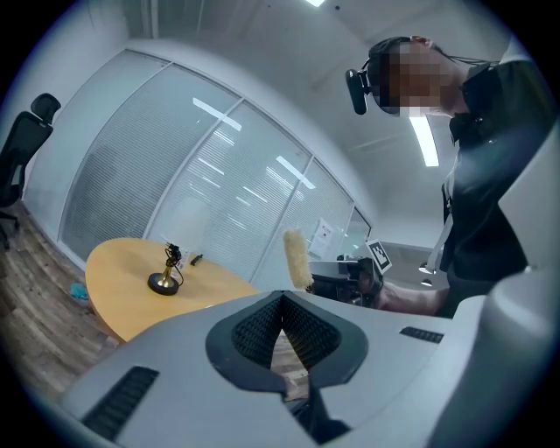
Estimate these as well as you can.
Q1. Give the depth of the spot at pixel <372, 226> relative to the camera. I need it in cm. A rough figure will do. Say it as you would aloud.
A1. Two hundred fifty-eight centimetres

Q2. Give the depth of the spot at pixel <272, 192> relative to the camera. I need it in cm. A rough figure will do. Say it as you would aloud.
A2. One hundred forty-one centimetres

Q3. Give the depth of the spot at pixel <271, 234> relative to the camera. I need it in cm. A rough figure will do. Say it as you would aloud.
A3. One hundred forty-three centimetres

